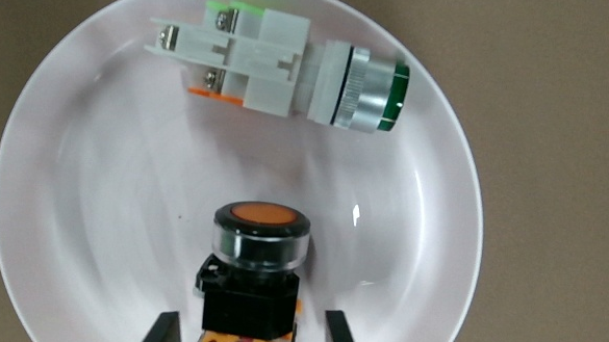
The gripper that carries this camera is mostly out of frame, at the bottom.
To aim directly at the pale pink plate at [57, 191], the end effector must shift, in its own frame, up.
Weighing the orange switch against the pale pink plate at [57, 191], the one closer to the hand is the orange switch.
